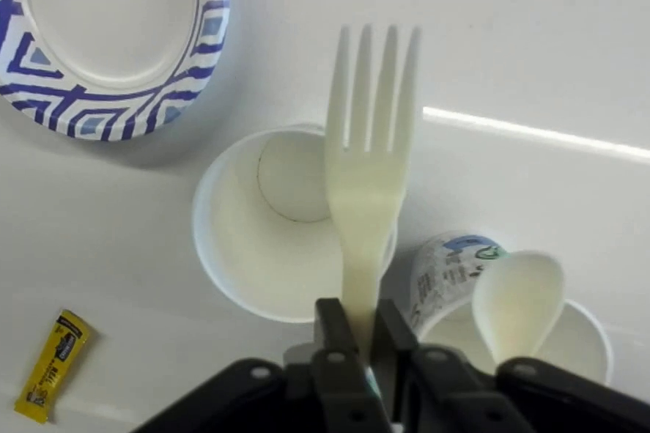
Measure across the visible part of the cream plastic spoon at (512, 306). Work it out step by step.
Physical span ~ 3.5 cm
Edges: (473, 316), (563, 295)
Apparent span = sqrt((563 - 473)**2 + (316 - 295)**2) = 92 px
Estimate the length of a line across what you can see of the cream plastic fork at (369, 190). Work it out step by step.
Physical span ~ 2.4 cm
Edges: (324, 185), (404, 195)
Apparent span = sqrt((404 - 324)**2 + (195 - 185)**2) = 81 px
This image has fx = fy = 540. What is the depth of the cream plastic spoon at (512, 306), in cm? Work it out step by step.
Distance = focal length * physical span / apparent span = 540 * 3.5 / 92 = 20.5 cm
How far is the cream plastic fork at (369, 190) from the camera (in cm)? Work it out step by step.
Distance = focal length * physical span / apparent span = 540 * 2.4 / 81 = 16.0 cm
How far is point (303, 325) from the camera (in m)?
0.373
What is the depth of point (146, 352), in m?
0.401
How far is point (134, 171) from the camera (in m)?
0.346
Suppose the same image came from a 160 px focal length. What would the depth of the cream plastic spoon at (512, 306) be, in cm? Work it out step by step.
Distance = focal length * physical span / apparent span = 160 * 3.5 / 92 = 6.1 cm
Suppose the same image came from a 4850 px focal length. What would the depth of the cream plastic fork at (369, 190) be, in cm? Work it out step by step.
Distance = focal length * physical span / apparent span = 4850 * 2.4 / 81 = 143.7 cm
